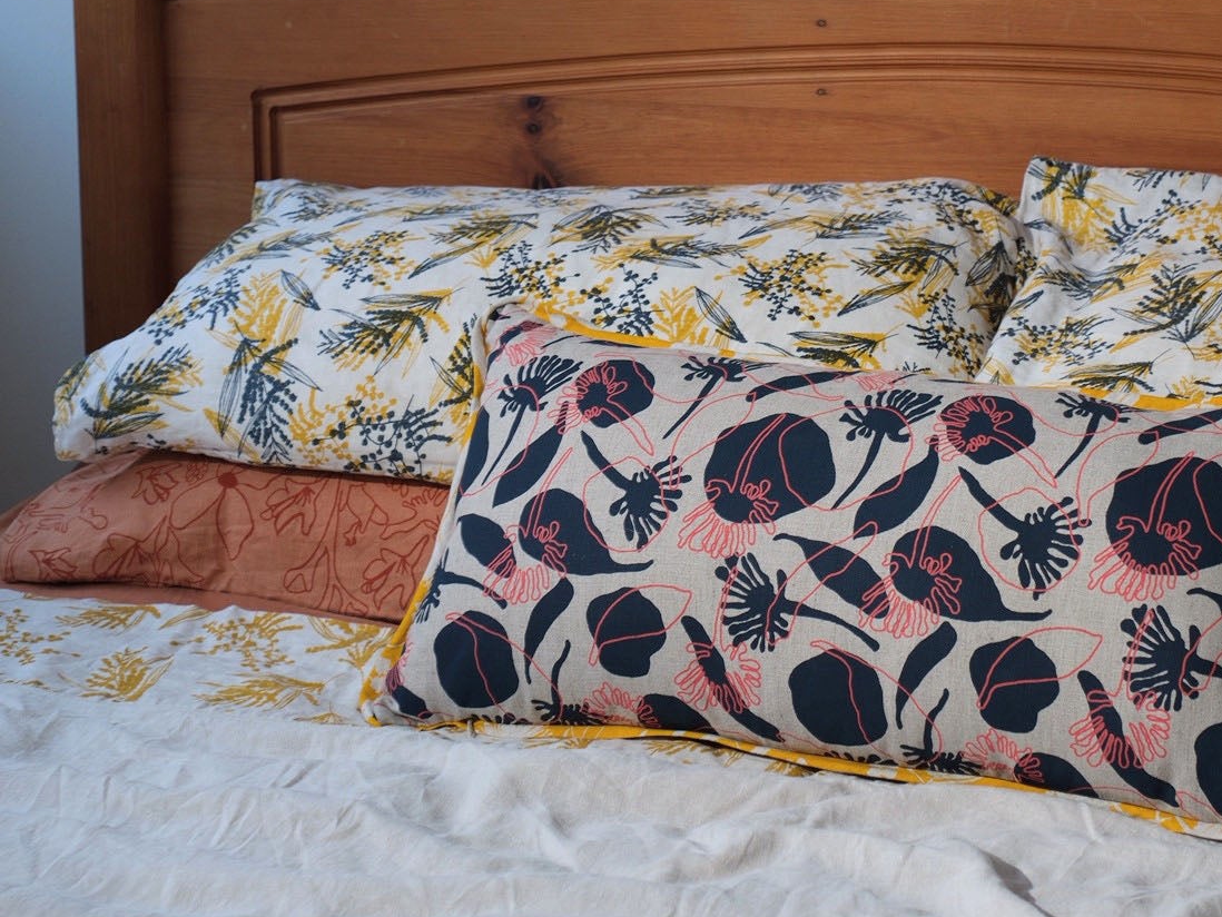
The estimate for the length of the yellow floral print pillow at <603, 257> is 0.66m.
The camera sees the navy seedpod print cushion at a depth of 1.55m.
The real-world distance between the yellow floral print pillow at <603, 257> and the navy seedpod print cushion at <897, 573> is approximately 0.40m.
